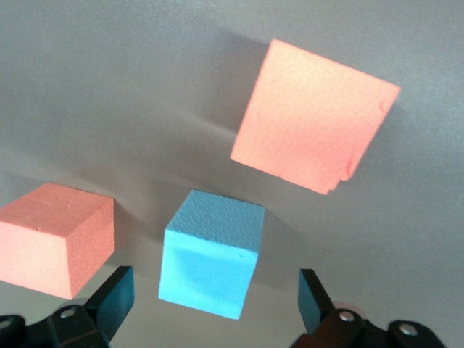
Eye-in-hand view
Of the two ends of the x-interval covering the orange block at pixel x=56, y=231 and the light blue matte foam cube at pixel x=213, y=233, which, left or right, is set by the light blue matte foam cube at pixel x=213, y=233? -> Right
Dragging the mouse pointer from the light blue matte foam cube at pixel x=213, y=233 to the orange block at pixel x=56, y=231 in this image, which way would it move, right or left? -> Left
